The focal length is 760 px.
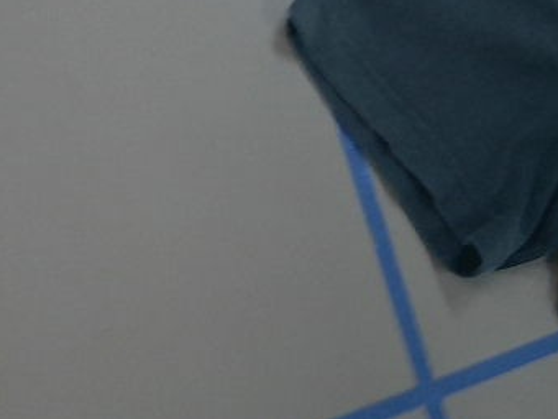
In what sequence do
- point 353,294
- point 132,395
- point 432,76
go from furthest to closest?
point 432,76
point 353,294
point 132,395

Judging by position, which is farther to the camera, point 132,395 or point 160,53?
point 160,53

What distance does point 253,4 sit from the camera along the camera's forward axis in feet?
1.33

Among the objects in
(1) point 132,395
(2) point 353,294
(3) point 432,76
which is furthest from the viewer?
(3) point 432,76

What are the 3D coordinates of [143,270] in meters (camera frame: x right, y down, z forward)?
(-0.065, 0.029, 0.373)

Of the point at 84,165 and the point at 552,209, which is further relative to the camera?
the point at 552,209

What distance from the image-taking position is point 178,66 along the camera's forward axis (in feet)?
1.29

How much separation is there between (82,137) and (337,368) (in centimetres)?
17.0

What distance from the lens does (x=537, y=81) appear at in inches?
16.78

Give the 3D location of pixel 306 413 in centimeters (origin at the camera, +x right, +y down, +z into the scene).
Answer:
(1.3, 9.9, 37.5)

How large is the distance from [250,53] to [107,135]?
86 millimetres

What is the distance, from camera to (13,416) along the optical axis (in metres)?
0.35

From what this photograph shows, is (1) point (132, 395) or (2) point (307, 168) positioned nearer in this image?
(1) point (132, 395)

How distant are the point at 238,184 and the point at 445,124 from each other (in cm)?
11.9

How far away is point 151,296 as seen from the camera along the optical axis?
0.37 metres

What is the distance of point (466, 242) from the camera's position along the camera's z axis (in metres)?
0.40

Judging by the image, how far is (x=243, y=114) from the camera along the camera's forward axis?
0.39 metres

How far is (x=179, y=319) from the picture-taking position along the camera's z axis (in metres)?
0.37

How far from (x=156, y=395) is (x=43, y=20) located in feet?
0.63

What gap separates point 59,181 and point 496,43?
24.7cm

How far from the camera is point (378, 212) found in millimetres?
399

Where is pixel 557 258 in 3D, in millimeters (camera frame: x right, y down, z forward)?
(153, 27, 414)

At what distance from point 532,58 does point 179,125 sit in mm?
203
